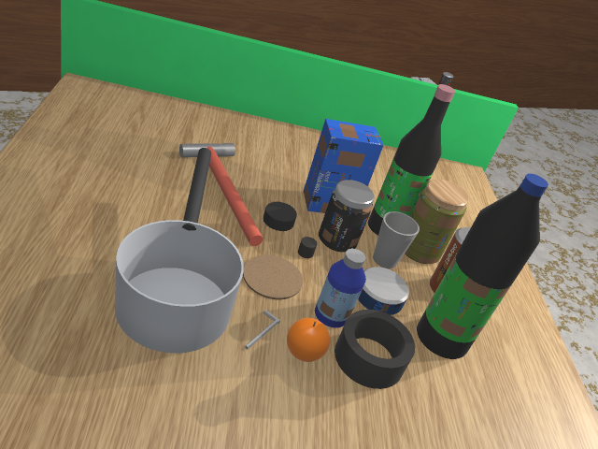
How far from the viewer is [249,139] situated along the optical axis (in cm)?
125.6

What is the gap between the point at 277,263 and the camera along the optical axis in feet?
3.129

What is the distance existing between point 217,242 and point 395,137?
69.2 cm

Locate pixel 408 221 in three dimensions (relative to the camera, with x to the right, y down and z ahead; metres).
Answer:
(0.195, -0.006, 1.012)

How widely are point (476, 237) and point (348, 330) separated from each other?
0.724 feet

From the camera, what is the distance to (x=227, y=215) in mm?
1027

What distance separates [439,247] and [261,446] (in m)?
0.509

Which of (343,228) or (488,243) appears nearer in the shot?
(488,243)

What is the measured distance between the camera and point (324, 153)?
3.375 feet

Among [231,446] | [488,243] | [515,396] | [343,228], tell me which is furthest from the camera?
[343,228]

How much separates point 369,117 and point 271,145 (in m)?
0.259

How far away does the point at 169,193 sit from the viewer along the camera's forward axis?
3.401ft

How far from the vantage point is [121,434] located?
659 millimetres

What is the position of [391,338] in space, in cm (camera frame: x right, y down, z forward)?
(13.9, 17.0, 85.2)

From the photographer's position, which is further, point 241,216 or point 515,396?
point 241,216

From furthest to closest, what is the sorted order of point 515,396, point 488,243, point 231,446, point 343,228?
point 343,228, point 515,396, point 488,243, point 231,446

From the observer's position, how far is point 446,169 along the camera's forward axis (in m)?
1.377

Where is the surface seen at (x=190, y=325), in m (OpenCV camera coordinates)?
(-0.141, 0.130, 0.735)

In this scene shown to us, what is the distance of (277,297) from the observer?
89.0 cm

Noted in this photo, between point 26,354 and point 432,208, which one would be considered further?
point 432,208

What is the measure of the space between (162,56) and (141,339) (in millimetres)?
739

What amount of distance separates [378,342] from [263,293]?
0.193 meters

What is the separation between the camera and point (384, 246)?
99.3cm
